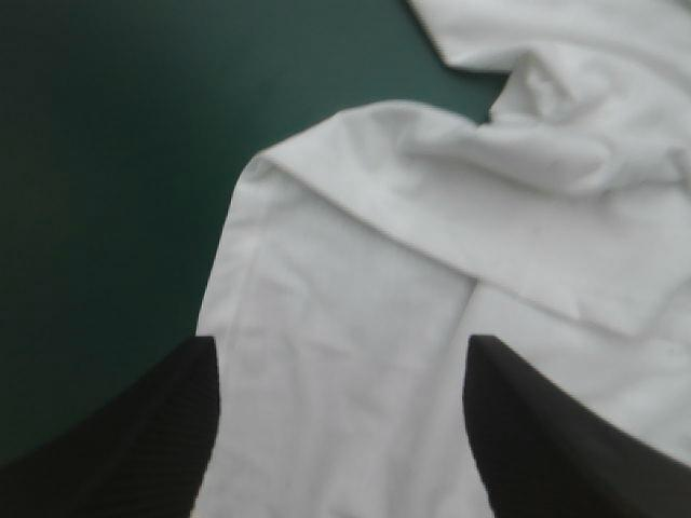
Is the distance from the camera to point (21, 261) greater than the distance to point (167, 495)? (Y/N)
Answer:
Y
Estimate how far from the lens point (673, 89) is.
Answer:
25.4 centimeters
How far is point (463, 313) from where the picture was taken?
Answer:
26.6 centimeters
Estimate the camera's range to point (631, 84).
Answer:
25.6 centimeters
What is the direct line distance between point (485, 313) and point (351, 66)?
Answer:
14.0 centimeters
If I'm looking through this camera, how far away is point (485, 313)?
Answer:
26.5 centimeters
Is the camera more than 50 centimeters away from point (351, 66)? (Y/N)
Answer:
N
